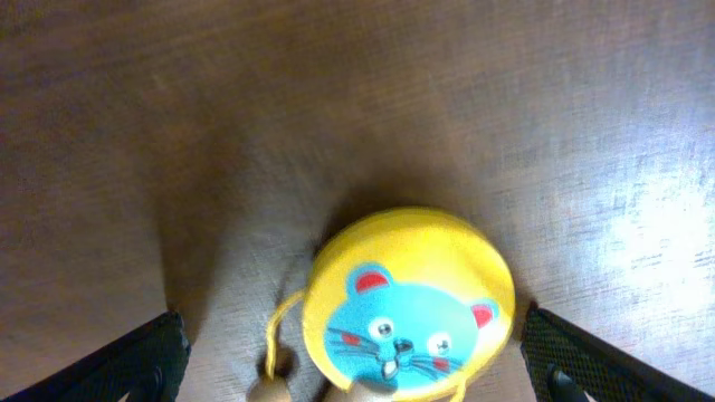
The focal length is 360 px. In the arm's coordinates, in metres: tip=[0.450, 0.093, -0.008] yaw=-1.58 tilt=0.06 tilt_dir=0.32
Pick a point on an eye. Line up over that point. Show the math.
Eye: pixel (381, 328)
Going straight down, the gripper lands at: (355, 330)
Error right in the picture: about 0.007 m
Error up in the picture: about 0.009 m
Picture right, in the arm's axes = (cos(yaw), sin(yaw)) = (cos(-1.58), sin(-1.58)) = (-0.009, -1.000)
Picture up, in the arm's axes = (-sin(yaw), cos(yaw)) = (1.000, -0.009)
Move = error right * picture right + error up * picture up = 0.007 * (-0.009, -1.000) + 0.009 * (1.000, -0.009) = (0.009, -0.007) m
Target = tip + move = (0.450, 0.093) + (0.009, -0.007) = (0.459, 0.086) m
Distance to move = sqrt(0.009^2 + (-0.007)^2) = 0.011 m
Lined up already (within 0.02 m)? 0.011 < 0.02, so yes
